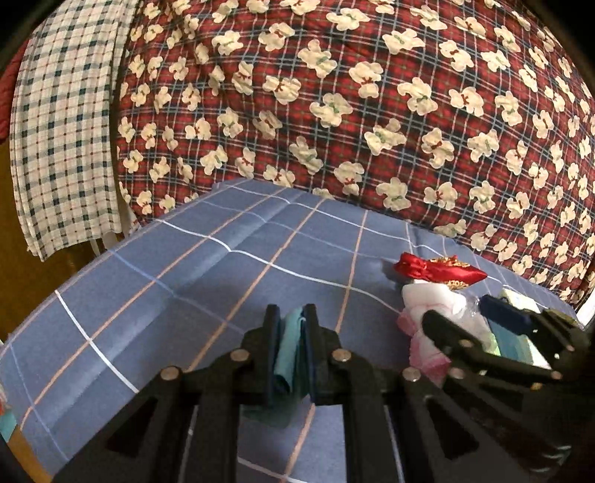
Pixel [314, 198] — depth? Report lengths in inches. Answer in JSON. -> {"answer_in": 17.6}
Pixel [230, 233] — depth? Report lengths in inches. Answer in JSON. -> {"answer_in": 11.4}
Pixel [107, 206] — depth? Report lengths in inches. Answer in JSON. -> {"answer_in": 22.0}
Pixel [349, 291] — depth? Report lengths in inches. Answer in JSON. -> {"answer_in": 9.1}
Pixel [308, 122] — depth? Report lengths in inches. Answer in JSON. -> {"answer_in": 14.7}
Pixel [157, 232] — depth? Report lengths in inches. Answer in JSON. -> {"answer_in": 10.4}
